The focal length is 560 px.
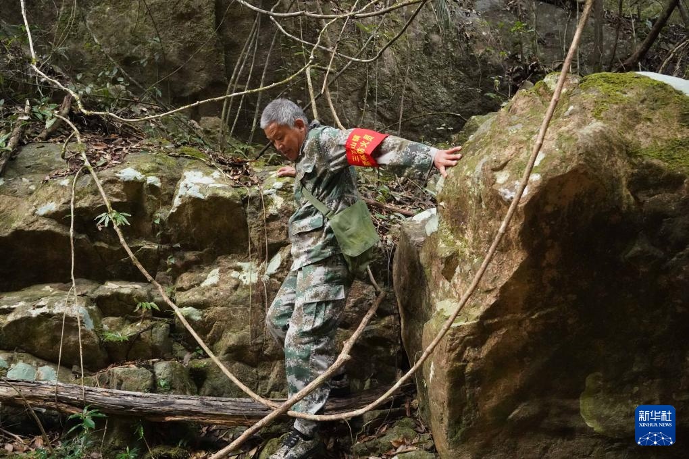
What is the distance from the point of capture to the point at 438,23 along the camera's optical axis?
27.3 feet

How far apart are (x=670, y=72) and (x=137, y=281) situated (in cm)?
684

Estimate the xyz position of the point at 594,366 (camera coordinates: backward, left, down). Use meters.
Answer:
(-3.42, -1.52, 0.83)

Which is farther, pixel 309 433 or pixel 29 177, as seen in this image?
pixel 29 177

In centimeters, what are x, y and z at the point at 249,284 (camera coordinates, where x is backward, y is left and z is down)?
(-518, 87, 51)

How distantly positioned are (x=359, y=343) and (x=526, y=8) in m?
6.96

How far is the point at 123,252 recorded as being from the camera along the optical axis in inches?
208

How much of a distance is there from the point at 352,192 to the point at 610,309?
6.39 ft

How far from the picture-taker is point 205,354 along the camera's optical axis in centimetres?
503

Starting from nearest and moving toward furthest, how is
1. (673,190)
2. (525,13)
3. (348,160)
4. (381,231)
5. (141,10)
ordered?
(673,190) → (348,160) → (381,231) → (141,10) → (525,13)

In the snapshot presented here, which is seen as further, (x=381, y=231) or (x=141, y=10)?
(x=141, y=10)

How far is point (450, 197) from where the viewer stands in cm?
369

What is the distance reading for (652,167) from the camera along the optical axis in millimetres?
3189

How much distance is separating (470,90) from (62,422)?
23.1ft

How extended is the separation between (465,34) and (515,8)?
1190 mm

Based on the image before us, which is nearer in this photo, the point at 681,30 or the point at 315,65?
the point at 315,65

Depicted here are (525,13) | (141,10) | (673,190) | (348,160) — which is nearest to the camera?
(673,190)

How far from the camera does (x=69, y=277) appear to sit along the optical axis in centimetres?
522

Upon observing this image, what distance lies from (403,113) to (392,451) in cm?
541

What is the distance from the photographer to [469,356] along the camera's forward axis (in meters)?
3.35

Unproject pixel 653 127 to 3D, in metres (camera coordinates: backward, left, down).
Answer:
(-3.28, -1.80, -0.60)

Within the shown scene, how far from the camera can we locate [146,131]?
21.6 feet

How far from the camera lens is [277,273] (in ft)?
17.0
